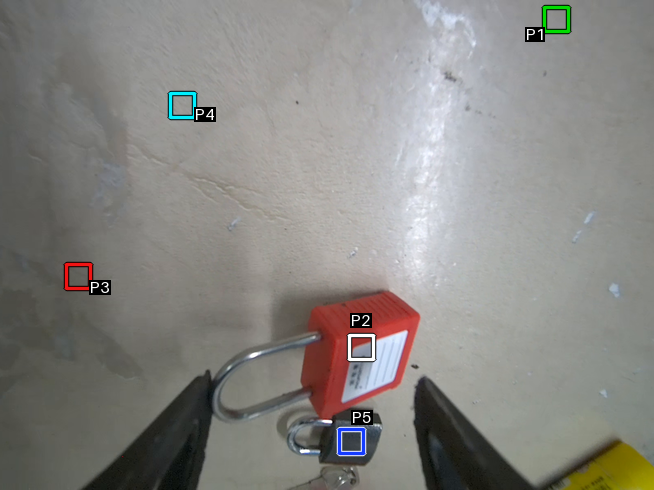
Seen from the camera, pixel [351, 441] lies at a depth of 6.1 inches.
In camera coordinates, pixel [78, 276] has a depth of 4.3 inches.
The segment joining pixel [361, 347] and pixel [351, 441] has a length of 2.9 inches.
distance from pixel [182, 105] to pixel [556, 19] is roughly 5.6 inches
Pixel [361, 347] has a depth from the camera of 4.5 inches.
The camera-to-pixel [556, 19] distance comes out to 4.2 inches.
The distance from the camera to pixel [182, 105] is 3.7 inches.
